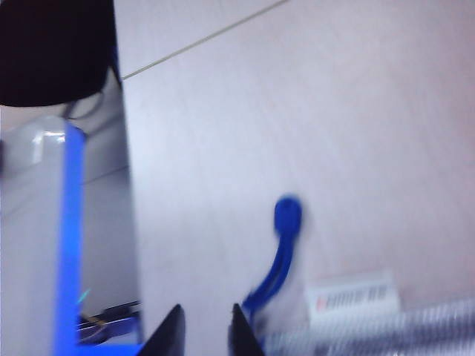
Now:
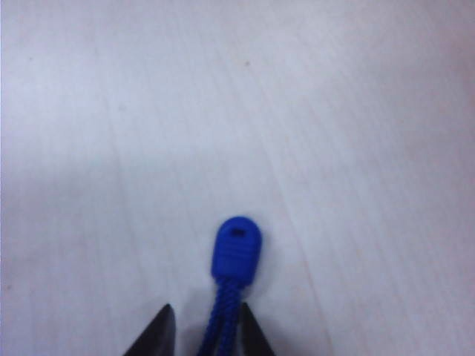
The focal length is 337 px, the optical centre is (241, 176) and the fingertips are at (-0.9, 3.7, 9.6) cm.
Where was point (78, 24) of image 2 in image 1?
[175, 94]
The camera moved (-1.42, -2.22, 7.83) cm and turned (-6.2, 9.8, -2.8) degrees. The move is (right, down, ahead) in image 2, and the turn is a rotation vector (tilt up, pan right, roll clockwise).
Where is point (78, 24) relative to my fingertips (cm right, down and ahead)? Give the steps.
Match in image 1: (175, 94)
Lens distortion: small
Corrected for the turn = (175, 94) rotated by (6.2, -9.8, 2.8) degrees = (114, 44)
Shift in x = 114 - 78 = 36 px
Pixels from centre = 114 - 241 = -127 px
Depth = (focal length × move right - pixels from centre × move ahead) / shift = (337 × (-1.42) - (-127) × 7.83) / 36 = (-478.54 - (-994.41)) / 36 = 515.87 / 36 = 14.3 cm
Right of the camera = (x - centre x) × depth / focal length = (78 - 241) × 14.3 / 337 = -6.9 cm
Down from the camera = (y - centre y) × depth / focal length = (24 - 176) × 14.3 / 337 = -6.4 cm
From the fingertips = (right, down, depth) - fingertips = (-6.9, -6.4, 14.3) - (-0.9, 3.7, 9.6) = (-6.0, -10.1, 4.7) cm
Between the fingers? no
